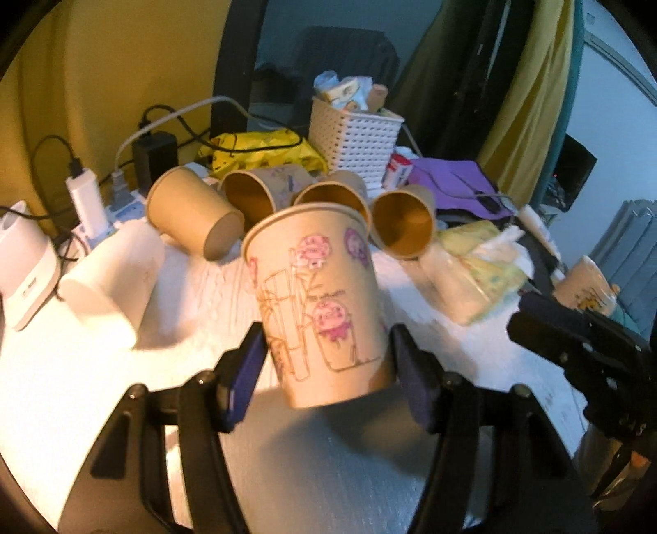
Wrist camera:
What depth would a depth sensor at the camera report for the printed cup near (320, 304)? A rough figure will do.
0.10 m
I'd like the distance from the camera to the purple cloth near (452, 181). A rough figure will do.
0.37 m
depth from camera for the point at (518, 299)
A rough figure will do.
0.26 m
What is the depth value of the white basket near (355, 140)? A rough figure will do.
0.28 m
Find the distance between the white roll near (111, 275) and the camera. A rough figure will do.
0.11 m
Please give distance of the purple cloth near (452, 181) from the printed cup near (320, 304). A rough figure will do.
0.38 m
How far does the point at (224, 191) lie from the point of view of this shot? A rough figure will do.
0.23 m
Roughly how far is the white roll near (111, 275) from the white basket near (355, 140) in the actual scene? A rough figure will do.
0.29 m
